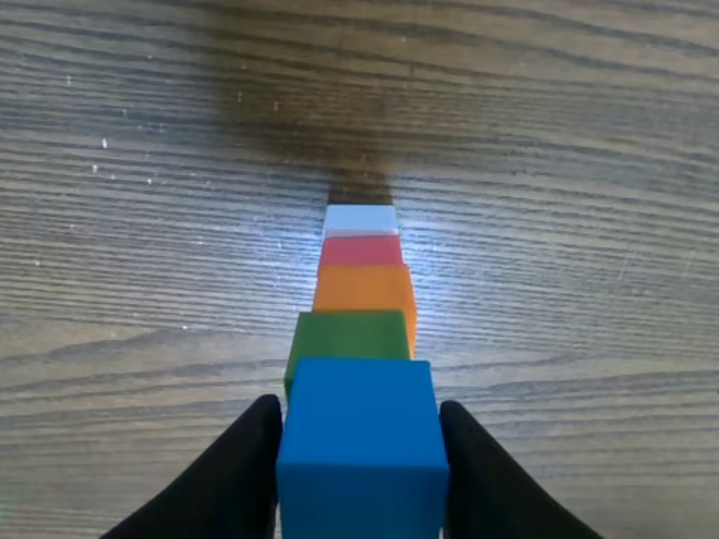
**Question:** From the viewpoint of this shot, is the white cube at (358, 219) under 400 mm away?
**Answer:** Yep

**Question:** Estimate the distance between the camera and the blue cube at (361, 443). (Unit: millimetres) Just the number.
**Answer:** 81

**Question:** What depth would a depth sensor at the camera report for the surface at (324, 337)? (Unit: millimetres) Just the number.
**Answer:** 116

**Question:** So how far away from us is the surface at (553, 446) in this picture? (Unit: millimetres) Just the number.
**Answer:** 241

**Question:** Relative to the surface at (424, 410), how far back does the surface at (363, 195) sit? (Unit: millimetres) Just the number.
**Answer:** 101

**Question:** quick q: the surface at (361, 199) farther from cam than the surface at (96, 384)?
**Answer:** Nope

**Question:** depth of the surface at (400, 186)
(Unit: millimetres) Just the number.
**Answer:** 187

